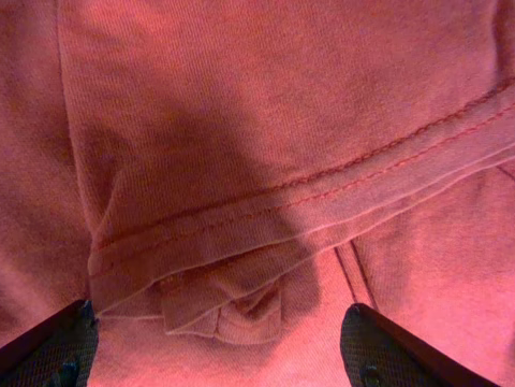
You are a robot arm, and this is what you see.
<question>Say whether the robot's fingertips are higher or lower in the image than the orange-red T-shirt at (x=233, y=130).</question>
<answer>lower</answer>
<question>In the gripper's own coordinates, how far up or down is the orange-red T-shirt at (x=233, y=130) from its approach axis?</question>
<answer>up: 4.5 cm</answer>
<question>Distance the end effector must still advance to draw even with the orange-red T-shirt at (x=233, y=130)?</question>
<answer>2.8 cm</answer>
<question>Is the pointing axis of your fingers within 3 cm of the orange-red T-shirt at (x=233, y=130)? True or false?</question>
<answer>false</answer>
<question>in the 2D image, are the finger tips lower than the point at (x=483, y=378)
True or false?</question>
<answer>false</answer>
